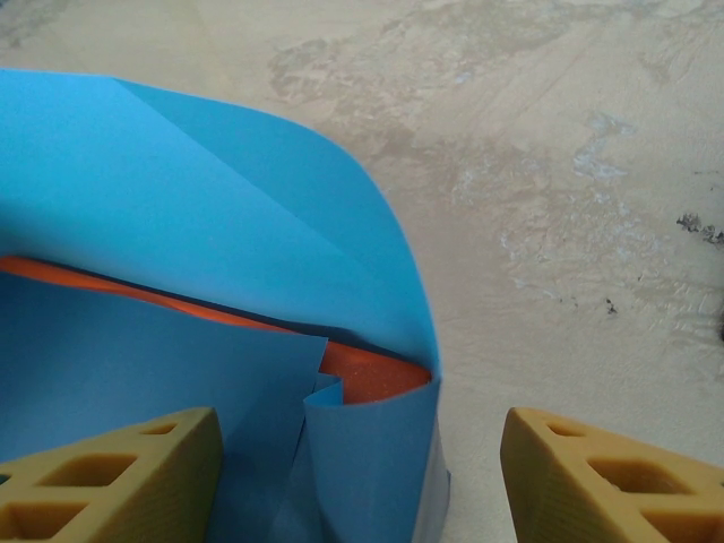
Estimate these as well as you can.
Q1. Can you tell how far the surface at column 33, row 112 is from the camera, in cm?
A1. 7.8

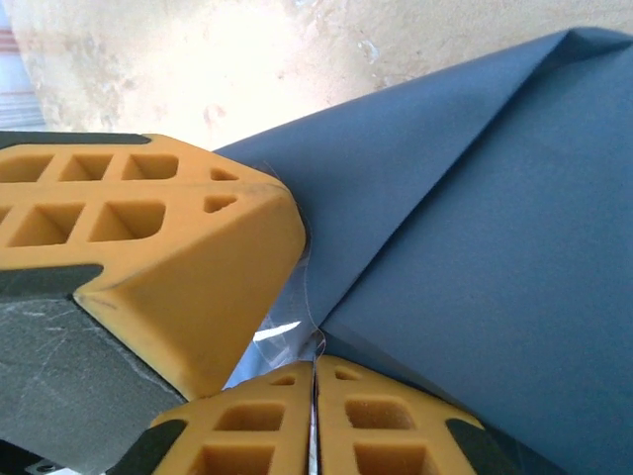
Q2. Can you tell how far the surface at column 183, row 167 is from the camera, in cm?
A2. 7.7

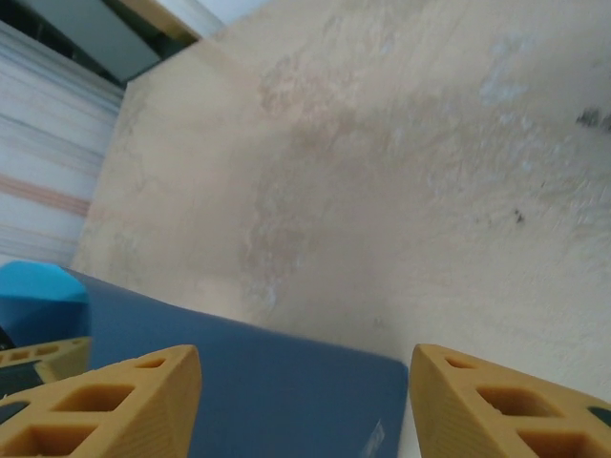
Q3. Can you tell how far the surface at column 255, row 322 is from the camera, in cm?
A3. 35.9

